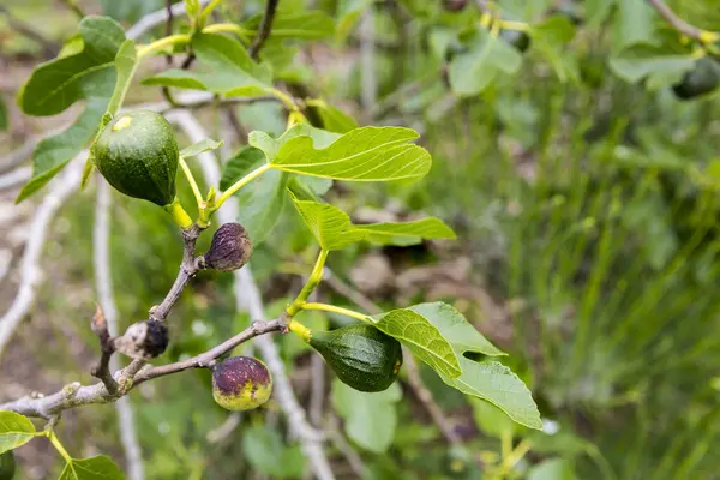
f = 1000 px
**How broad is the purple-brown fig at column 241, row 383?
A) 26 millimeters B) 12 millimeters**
A

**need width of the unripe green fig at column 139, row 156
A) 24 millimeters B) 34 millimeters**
B

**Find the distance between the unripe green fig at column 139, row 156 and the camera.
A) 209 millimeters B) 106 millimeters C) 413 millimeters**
C

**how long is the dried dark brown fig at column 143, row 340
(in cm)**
2.1 centimeters

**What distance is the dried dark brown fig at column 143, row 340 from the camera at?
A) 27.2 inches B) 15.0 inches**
B

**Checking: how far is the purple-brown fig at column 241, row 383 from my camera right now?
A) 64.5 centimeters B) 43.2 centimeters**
B

